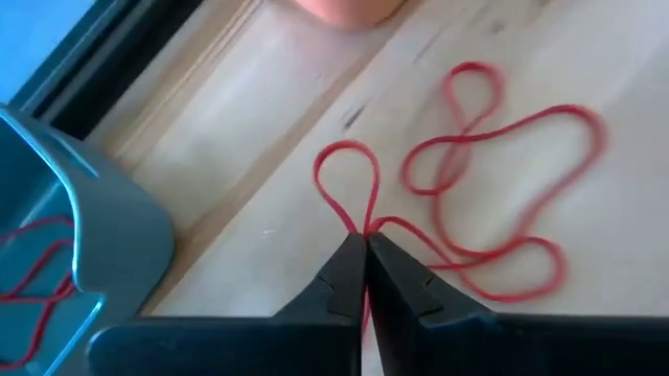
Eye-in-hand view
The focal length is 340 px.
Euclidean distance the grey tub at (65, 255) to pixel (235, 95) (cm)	11.6
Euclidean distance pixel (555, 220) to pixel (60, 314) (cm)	22.6
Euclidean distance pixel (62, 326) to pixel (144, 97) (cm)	11.9
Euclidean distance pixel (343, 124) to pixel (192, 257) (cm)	9.2
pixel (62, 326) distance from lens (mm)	162
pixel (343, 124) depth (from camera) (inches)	6.0
